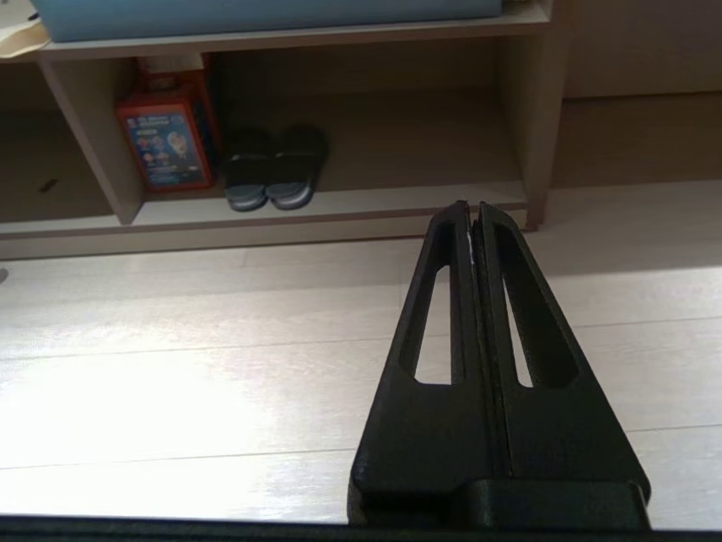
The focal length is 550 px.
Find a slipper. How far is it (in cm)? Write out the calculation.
Location: (304, 142)
Edge pixels: (274, 162), (319, 172)
Size in pixels = sqrt((319 - 274)^2 + (172 - 162)^2) = 46 px
True size ≈ 9.7 cm
Distance = focal length * true size / size in pixels = 550 * 9.7 / 46 = 116.0 cm
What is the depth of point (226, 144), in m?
1.201
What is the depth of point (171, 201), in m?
1.113
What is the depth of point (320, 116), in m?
1.339
